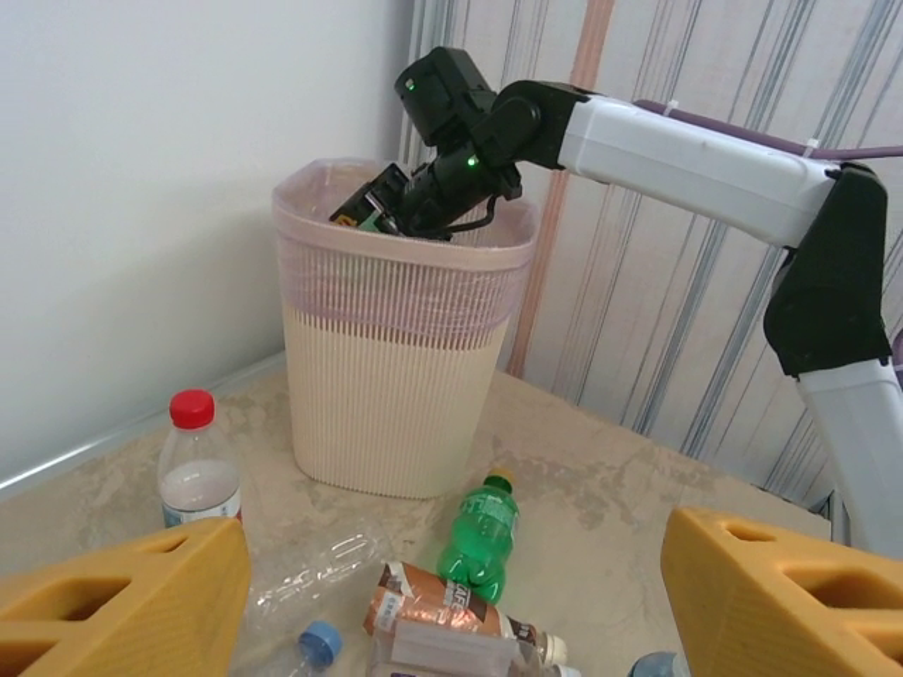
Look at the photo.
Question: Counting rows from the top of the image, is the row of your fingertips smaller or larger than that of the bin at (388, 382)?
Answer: larger

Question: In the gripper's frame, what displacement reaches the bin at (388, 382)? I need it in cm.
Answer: left by 5.9 cm / down by 20.2 cm / forward by 38.7 cm

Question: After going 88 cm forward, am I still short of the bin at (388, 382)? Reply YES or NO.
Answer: NO

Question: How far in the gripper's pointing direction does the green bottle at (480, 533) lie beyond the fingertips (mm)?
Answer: 305 mm

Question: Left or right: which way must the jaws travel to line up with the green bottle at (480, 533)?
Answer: right

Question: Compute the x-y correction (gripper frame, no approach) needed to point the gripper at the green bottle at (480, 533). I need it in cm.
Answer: right by 2.9 cm / down by 31.4 cm

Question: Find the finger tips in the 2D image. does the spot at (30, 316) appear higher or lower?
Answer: higher

